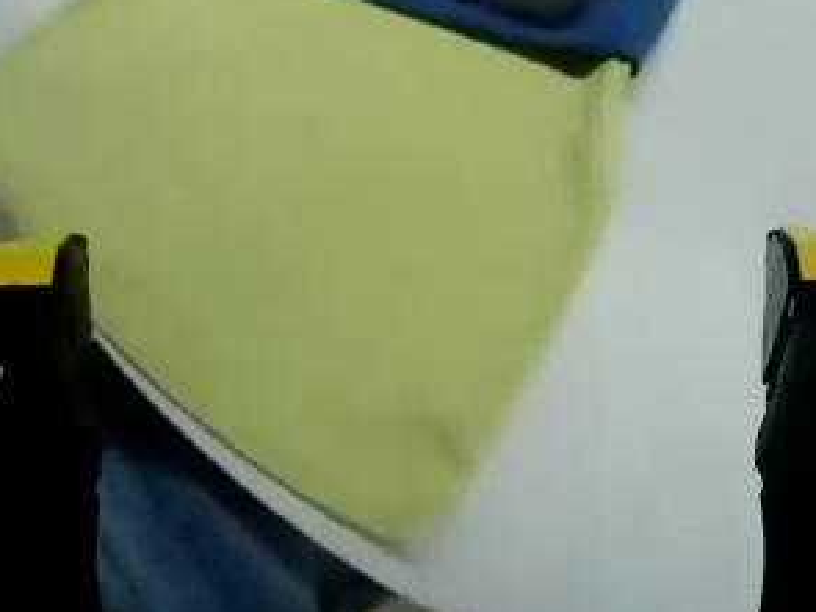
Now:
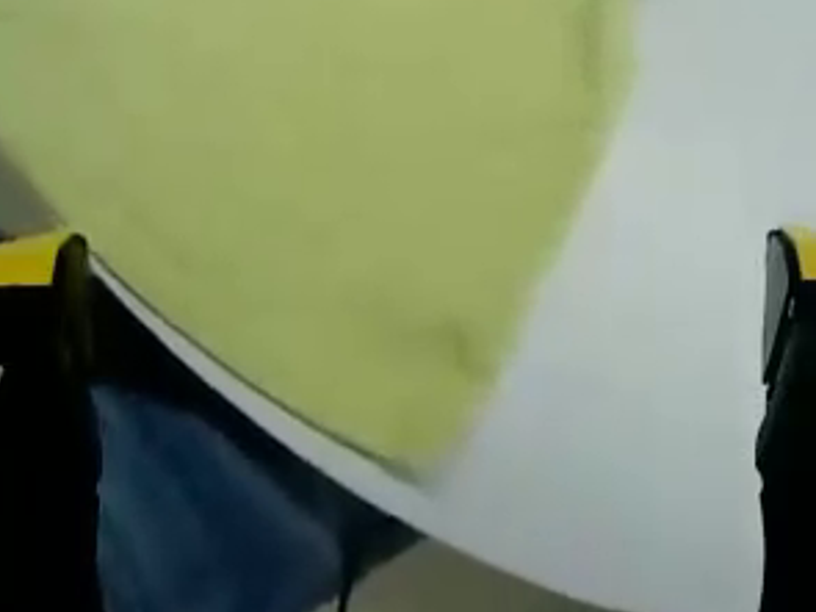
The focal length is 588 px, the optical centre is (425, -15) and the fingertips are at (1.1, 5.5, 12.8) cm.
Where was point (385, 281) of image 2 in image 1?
[378, 378]
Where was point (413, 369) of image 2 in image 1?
[400, 457]
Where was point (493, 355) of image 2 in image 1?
[479, 450]
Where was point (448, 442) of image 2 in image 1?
[434, 523]
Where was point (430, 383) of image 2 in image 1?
[416, 470]
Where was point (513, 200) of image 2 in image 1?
[501, 313]
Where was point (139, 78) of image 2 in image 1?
[147, 167]
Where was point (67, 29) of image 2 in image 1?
[77, 110]
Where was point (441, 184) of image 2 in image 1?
[433, 294]
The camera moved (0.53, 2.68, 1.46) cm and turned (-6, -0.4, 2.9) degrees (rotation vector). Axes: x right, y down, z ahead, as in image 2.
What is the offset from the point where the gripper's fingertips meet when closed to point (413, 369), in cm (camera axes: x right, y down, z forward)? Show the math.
Match in image 1: (400, 457)
Lens distortion: too large to triangulate
Estimated depth ≈ 16.3 cm
Right of the camera ≈ -0.4 cm
Down from the camera ≈ 12.6 cm
Offset = (right, down, depth) - fingertips = (-0.4, 12.6, 16.3) - (1.1, 5.5, 12.8) = (-1.5, 7.1, 3.5) cm
Between the fingers? no
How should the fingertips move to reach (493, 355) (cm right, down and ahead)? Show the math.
Match in image 1: (479, 450)
Lens distortion: too large to triangulate
Estimated depth ≈ 16.3 cm
Right of the camera ≈ 2.2 cm
Down from the camera ≈ 12.1 cm
Offset = (right, down, depth) - fingertips = (2.2, 12.1, 16.3) - (1.1, 5.5, 12.8) = (1.1, 6.6, 3.5) cm
Between the fingers? no
